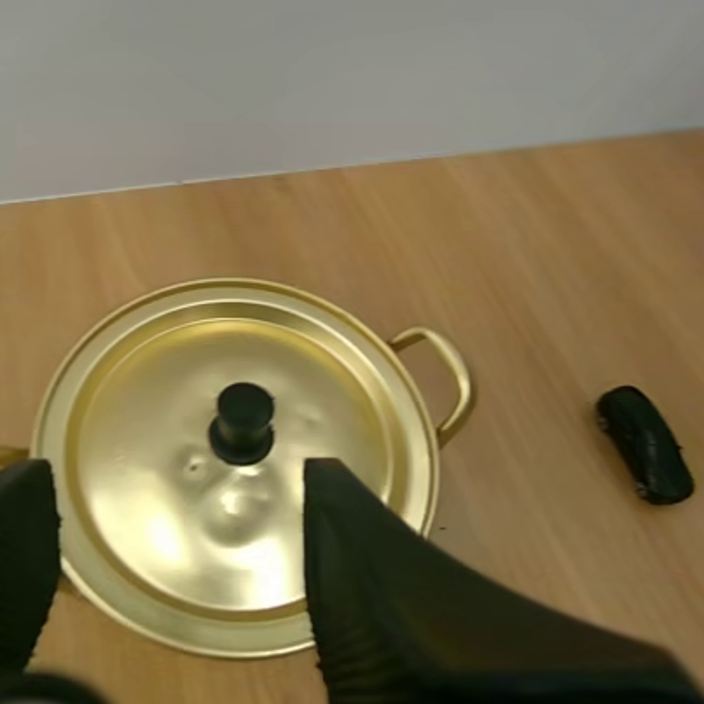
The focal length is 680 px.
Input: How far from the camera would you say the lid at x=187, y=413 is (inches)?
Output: 11.5
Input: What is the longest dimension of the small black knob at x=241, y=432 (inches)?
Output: 1.3
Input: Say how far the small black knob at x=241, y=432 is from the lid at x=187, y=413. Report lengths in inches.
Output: 1.4
